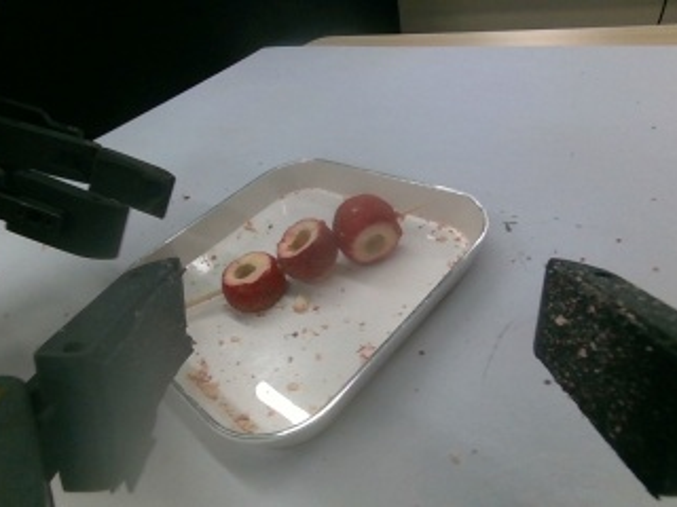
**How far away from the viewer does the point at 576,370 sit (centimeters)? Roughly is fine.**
8 cm

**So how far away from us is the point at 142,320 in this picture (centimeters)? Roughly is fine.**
7 cm

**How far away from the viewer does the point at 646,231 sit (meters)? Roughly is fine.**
0.20 m

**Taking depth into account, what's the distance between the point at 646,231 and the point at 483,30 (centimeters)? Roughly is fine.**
146 cm

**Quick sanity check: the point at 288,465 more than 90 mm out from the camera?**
yes

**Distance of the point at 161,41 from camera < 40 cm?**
no

